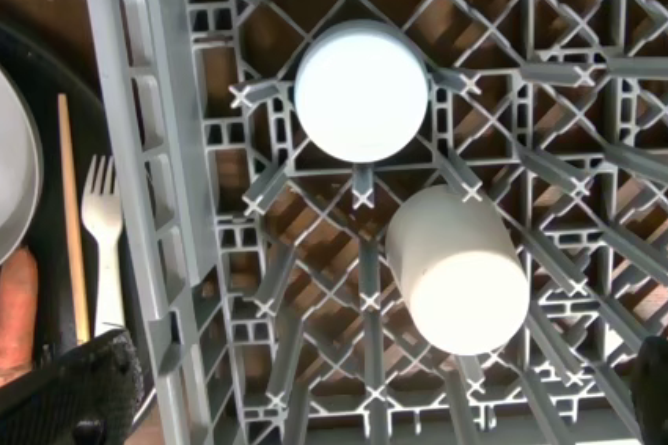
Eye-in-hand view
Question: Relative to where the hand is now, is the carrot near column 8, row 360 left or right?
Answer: Left

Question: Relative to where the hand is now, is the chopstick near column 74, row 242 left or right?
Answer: Left

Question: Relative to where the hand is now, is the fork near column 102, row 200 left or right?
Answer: Left

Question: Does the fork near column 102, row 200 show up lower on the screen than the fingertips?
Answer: No

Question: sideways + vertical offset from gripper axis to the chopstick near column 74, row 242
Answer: Left: 20 centimetres / down: 11 centimetres

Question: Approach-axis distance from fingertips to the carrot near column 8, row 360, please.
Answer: 18 centimetres

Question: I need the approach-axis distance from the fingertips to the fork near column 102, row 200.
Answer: 21 centimetres

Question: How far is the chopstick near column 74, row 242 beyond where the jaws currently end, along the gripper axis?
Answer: 21 centimetres

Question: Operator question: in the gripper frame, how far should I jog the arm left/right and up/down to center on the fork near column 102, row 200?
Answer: Left: 18 centimetres / down: 8 centimetres

